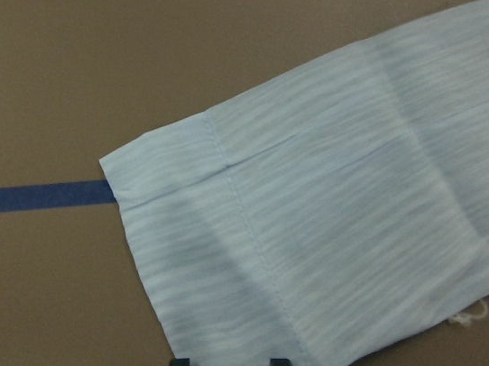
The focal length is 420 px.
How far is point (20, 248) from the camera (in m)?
0.16
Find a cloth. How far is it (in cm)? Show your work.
Pixel: (305, 218)
Endpoints: (285, 73), (401, 337)
Size in the image = sqrt((401 - 285)^2 + (337 - 73)^2) = 288 px
Actual size: about 11.8 cm
Distance = focal length * actual size / size in the image = 420 * 11.8 / 288 = 17.2 cm
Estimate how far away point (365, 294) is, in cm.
16.6
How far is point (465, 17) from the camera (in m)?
0.21
